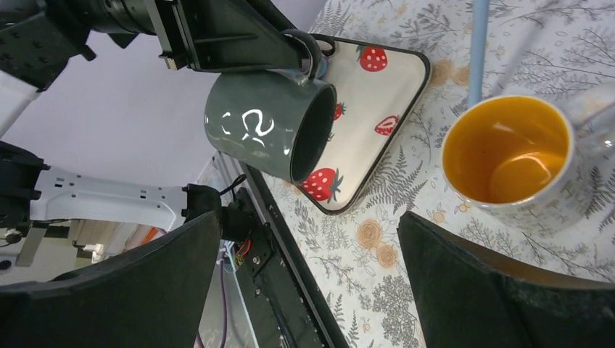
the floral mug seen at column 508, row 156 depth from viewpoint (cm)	31
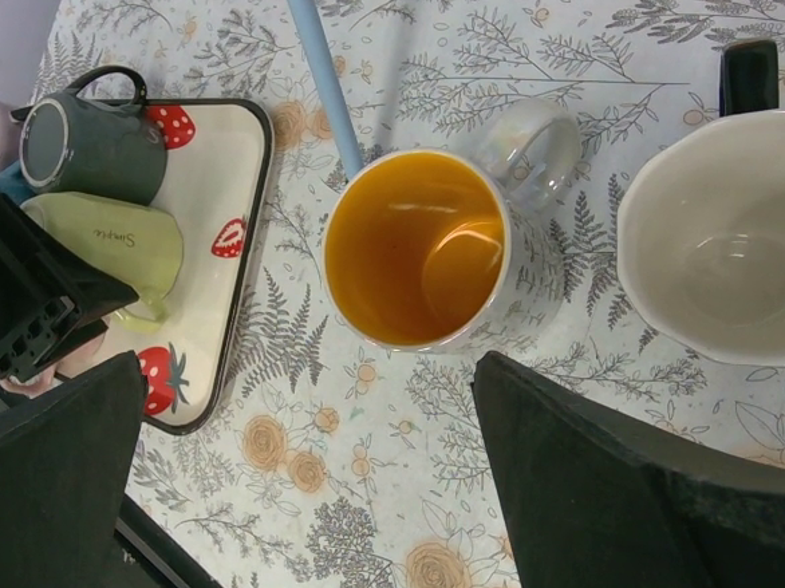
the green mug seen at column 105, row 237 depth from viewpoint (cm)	43
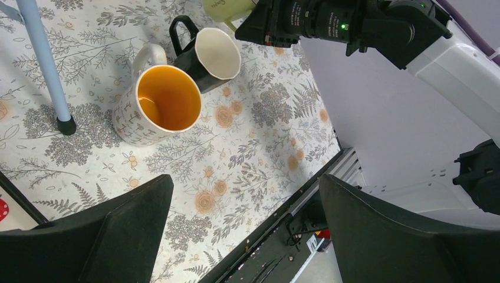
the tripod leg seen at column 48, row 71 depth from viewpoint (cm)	26
